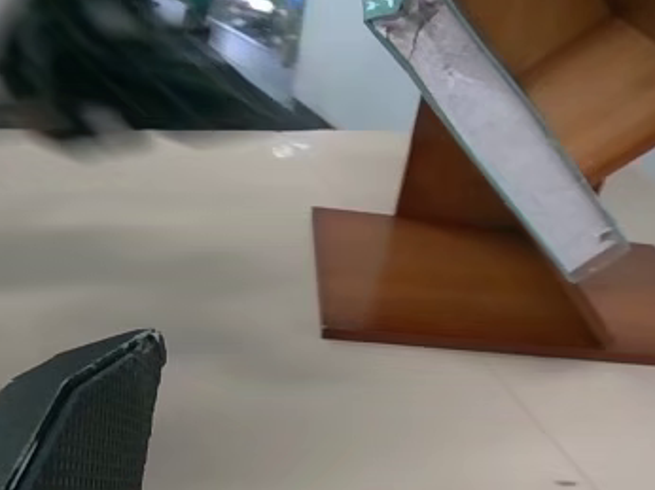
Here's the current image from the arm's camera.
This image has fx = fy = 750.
**Camera distance of the surface at <33, 464>? A rough figure will do.**
7 centimeters.

**How much distance separates the camera from the surface at <101, 411>? A rough figure will do.**
8 centimeters.

**17 centimeters: is the surface at <91, 91> farther than that from the camera?**
Yes.

